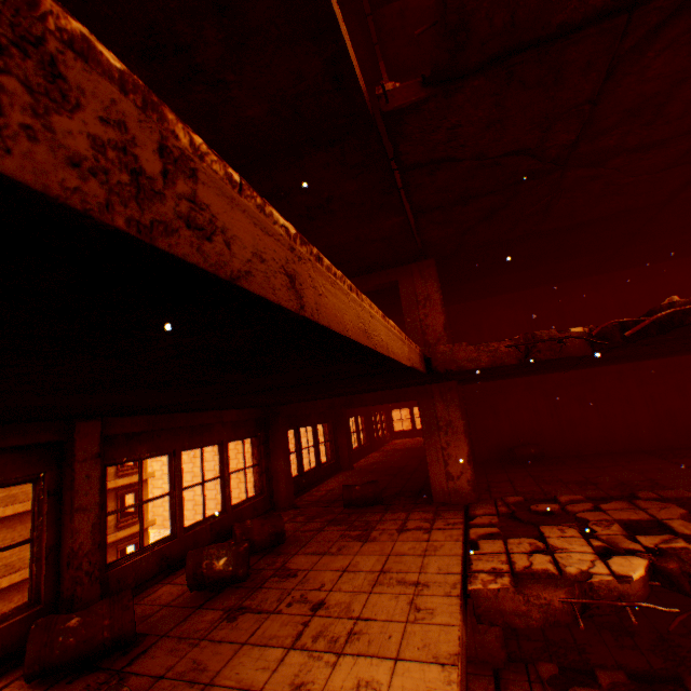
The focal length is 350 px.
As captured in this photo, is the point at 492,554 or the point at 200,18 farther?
the point at 492,554

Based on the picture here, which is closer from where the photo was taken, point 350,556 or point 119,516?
point 350,556

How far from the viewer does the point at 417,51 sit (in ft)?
21.1

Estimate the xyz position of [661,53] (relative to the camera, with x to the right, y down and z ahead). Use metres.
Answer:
(3.48, -3.22, 3.81)

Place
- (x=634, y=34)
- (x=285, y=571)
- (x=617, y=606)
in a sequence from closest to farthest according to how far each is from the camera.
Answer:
(x=634, y=34), (x=617, y=606), (x=285, y=571)

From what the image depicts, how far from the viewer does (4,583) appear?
51.5ft

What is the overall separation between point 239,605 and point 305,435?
43224 mm

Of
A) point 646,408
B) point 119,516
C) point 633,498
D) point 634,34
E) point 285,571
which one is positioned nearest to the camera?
point 634,34

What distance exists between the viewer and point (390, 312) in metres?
12.9

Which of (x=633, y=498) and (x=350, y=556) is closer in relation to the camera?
(x=350, y=556)

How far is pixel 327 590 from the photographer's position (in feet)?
15.1

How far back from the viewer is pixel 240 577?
5055 millimetres

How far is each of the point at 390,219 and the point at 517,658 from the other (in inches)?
359

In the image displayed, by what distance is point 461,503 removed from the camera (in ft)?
24.7

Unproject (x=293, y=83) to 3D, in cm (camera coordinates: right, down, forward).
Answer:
(-54, -270, 356)

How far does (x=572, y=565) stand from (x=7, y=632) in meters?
6.72

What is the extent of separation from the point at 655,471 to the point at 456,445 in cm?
488

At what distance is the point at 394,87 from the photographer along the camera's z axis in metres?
4.05

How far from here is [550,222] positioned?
7.43m

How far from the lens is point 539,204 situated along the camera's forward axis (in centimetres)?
641

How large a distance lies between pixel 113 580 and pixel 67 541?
1.06 m

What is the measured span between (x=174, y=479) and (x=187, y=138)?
692cm

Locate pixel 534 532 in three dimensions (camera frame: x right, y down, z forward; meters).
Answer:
(3.13, 3.09, 5.70)
